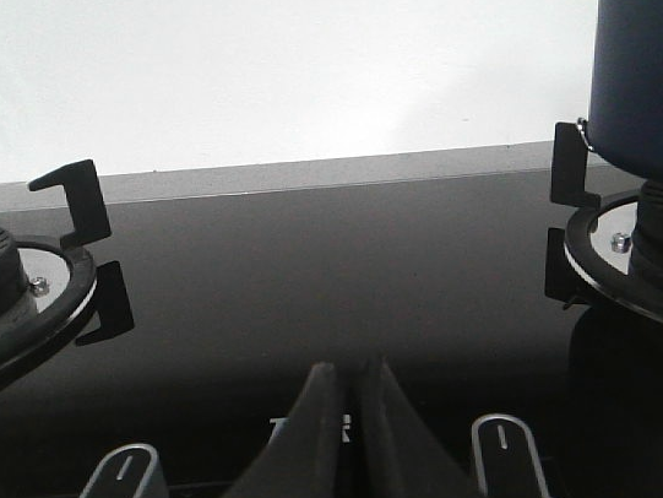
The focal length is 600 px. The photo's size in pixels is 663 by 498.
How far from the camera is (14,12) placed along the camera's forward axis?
505mm

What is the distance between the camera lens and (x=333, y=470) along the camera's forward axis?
8.1cm

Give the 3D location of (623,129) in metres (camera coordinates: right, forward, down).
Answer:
(0.127, 0.261, -0.052)

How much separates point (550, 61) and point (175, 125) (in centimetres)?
33.3

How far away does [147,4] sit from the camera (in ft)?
1.643

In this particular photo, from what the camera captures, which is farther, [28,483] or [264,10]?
[264,10]

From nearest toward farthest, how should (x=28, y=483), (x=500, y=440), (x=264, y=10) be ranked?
1. (x=500, y=440)
2. (x=28, y=483)
3. (x=264, y=10)

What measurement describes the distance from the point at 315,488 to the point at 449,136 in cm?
49.9

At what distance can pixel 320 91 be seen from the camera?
52.9cm

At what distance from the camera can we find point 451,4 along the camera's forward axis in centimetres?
49.8

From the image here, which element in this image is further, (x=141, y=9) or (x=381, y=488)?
(x=141, y=9)

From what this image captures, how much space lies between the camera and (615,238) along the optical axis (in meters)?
0.318

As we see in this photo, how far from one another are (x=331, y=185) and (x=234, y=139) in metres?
0.120

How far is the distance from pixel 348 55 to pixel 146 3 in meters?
0.171

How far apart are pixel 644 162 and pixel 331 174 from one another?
0.291 meters

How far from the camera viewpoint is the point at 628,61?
25.0 cm

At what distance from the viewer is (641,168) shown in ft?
0.838

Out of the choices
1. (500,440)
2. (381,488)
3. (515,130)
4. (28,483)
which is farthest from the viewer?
(515,130)

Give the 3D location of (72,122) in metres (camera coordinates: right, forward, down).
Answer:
(-0.228, 0.543, -0.112)

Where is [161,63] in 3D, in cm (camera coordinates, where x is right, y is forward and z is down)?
(-14.5, 52.0, -15.9)

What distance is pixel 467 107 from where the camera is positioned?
532mm

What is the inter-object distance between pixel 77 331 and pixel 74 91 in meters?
0.296

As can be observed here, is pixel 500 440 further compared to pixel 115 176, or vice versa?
pixel 115 176
